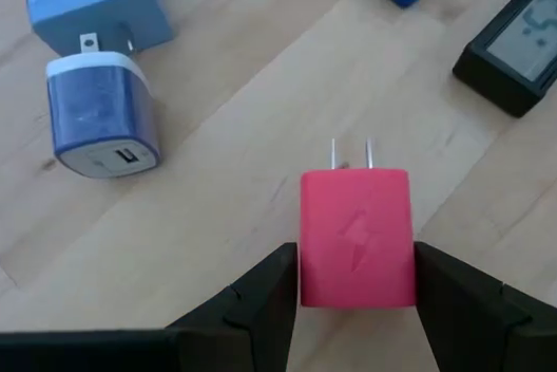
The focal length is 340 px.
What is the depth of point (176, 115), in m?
0.142
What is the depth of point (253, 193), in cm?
13.2
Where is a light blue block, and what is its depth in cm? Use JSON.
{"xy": [123, 20], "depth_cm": 13.7}
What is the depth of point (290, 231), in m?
0.128
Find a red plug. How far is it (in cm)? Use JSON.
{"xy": [358, 271], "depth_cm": 9.4}
